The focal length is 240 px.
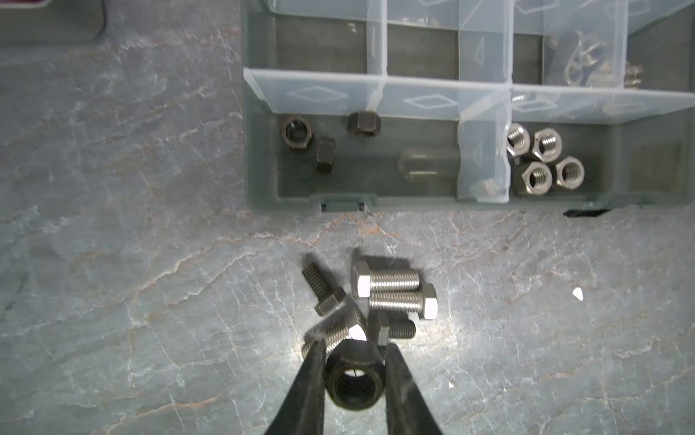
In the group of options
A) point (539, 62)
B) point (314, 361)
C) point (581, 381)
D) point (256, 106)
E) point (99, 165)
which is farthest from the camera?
point (581, 381)

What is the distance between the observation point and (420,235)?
191mm

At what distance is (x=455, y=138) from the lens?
18.7 cm

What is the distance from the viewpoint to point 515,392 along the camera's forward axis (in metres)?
0.209

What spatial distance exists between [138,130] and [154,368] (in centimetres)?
15.7

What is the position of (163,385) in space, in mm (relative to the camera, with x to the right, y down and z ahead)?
(-137, 115, 175)

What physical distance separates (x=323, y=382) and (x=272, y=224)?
0.115 m

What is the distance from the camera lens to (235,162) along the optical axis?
0.173 m

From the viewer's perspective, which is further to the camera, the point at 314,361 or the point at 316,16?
the point at 316,16

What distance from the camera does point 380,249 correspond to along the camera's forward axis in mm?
188

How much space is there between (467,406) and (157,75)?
0.334 metres

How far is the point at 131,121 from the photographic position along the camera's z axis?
0.536 ft

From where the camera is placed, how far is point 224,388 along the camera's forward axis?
18.0 centimetres

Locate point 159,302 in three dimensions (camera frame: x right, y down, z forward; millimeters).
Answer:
(-137, 58, 171)

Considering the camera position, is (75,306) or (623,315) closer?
(75,306)

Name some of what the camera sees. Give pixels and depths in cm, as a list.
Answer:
- black hex nut (356, 377): 9.2 cm

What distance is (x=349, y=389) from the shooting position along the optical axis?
0.296 feet

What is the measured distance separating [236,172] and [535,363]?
0.938 ft
